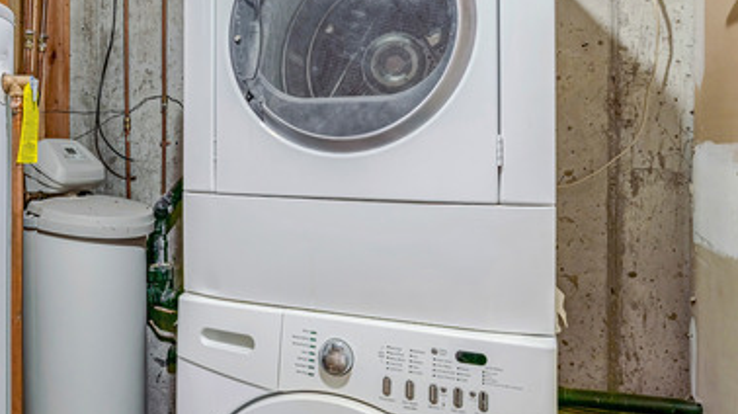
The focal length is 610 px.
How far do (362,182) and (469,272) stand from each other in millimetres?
256

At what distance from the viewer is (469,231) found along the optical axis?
3.90 ft

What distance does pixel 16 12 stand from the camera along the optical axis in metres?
2.04

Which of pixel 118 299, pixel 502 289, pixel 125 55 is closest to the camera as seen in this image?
pixel 502 289

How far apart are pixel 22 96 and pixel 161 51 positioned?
49.0 inches

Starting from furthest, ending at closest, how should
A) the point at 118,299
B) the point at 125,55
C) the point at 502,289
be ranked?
the point at 125,55 > the point at 118,299 > the point at 502,289

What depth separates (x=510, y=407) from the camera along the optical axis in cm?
114

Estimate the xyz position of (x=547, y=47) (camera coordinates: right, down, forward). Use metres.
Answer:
(0.29, -0.28, 1.17)

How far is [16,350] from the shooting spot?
1.12 meters

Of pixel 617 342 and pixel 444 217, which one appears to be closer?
pixel 444 217

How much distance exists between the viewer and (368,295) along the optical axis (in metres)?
1.23

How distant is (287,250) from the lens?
1265mm

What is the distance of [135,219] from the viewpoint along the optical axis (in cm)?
184

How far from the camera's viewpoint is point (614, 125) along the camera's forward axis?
1.95 meters

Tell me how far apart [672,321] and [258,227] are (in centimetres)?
125

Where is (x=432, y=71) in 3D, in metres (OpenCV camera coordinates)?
(0.10, -0.26, 1.21)

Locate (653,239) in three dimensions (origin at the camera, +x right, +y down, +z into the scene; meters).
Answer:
(0.75, 0.09, 1.93)

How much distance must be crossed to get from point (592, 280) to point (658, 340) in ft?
0.74

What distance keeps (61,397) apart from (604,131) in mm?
1804

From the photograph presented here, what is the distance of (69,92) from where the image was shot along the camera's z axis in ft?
7.43

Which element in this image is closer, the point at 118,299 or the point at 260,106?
the point at 260,106

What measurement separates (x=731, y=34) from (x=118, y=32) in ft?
6.19

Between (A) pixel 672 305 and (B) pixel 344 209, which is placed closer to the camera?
(B) pixel 344 209
